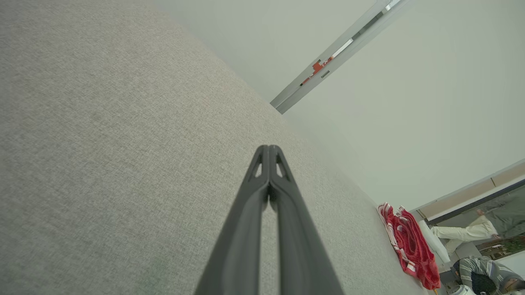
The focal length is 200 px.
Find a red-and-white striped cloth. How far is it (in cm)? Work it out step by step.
Pixel: (407, 240)
Edge pixels: (396, 252), (424, 239)
Span in pixels = sqrt((424 - 396)^2 + (252 - 239)^2) = 31 px
Actual span: about 7.3 cm
Distance from the camera = focal length * actual span / span in pixels = 200 * 7.3 / 31 = 47.1 cm
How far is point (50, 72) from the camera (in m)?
0.174
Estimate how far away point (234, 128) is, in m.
0.312
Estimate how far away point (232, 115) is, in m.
0.328
